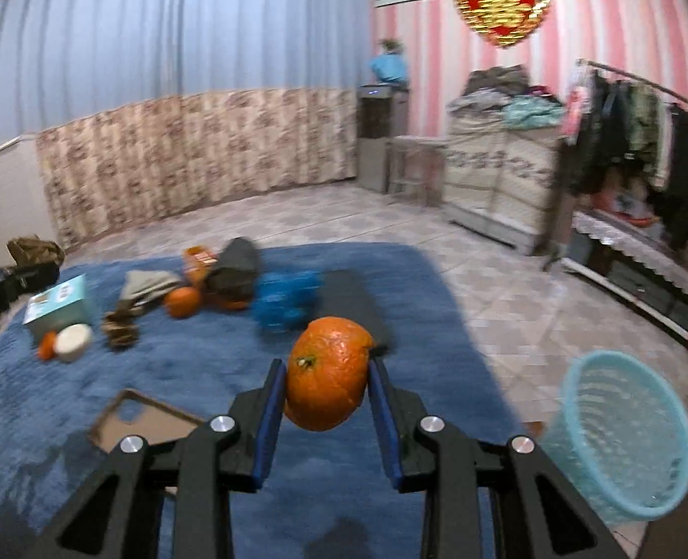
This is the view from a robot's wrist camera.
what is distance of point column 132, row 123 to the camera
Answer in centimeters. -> 162.2 cm.
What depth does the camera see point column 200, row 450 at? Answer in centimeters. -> 5.9 cm.
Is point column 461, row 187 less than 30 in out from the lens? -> Nope.
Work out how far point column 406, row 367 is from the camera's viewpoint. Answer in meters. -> 0.306 m.
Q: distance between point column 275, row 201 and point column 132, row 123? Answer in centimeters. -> 134.7 cm.
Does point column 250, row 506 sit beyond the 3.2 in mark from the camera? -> Yep.
